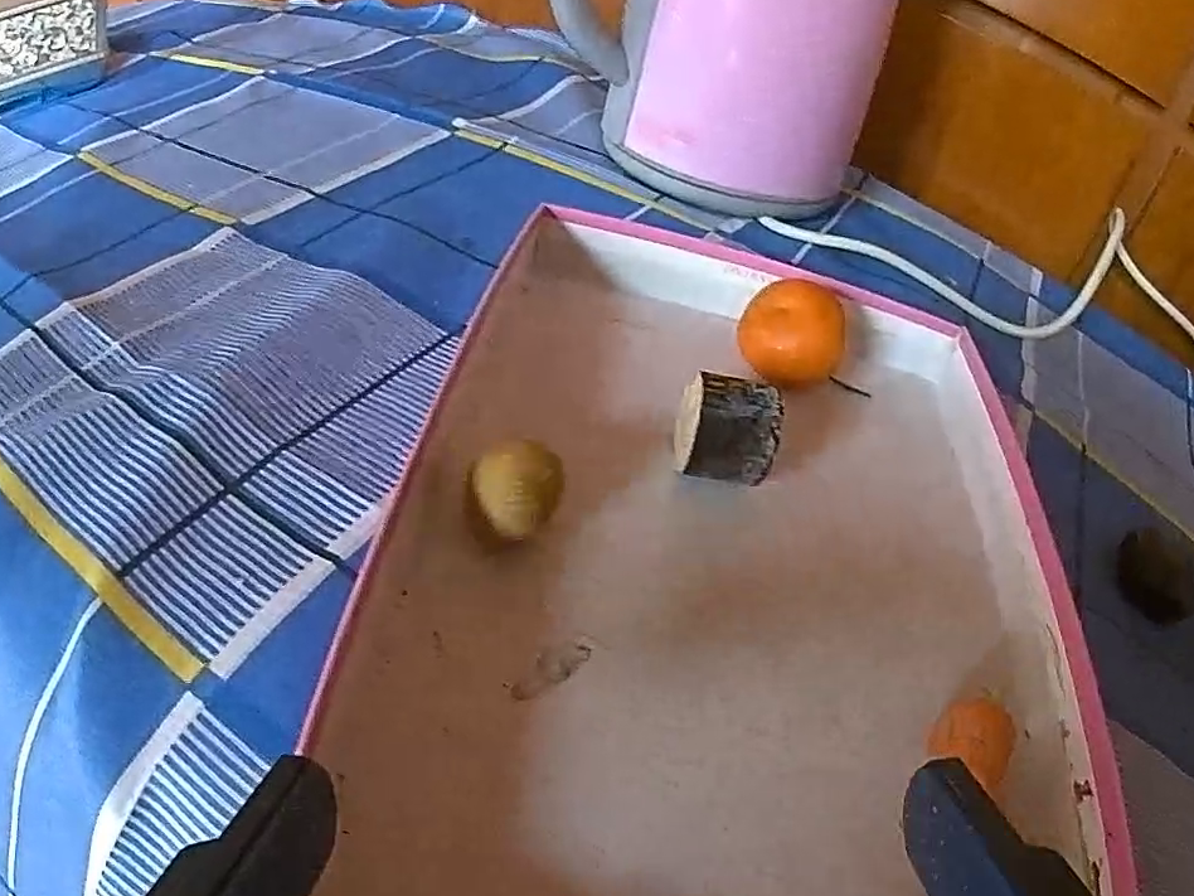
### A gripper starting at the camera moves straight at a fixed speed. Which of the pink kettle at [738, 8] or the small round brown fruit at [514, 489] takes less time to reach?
the small round brown fruit

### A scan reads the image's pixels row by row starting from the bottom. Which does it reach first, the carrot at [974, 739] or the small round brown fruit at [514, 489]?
the carrot

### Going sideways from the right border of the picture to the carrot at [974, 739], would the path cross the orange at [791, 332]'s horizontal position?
no

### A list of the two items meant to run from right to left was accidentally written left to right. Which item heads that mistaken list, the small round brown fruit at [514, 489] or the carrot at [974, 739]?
the small round brown fruit

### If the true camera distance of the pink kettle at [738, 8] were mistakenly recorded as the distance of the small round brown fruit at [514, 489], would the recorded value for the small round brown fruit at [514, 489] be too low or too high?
too high

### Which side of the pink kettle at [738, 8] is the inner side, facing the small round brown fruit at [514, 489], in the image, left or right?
left

